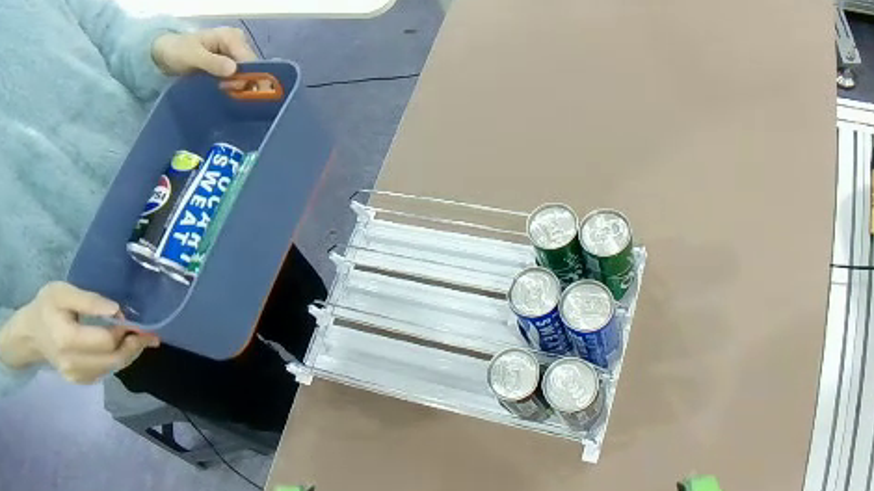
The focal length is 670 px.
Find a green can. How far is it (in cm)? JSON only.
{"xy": [605, 233], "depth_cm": 63.7}
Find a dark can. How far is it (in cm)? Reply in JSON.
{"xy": [590, 307], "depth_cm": 61.0}
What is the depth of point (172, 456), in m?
1.779
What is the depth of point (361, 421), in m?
0.764
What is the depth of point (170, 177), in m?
0.677
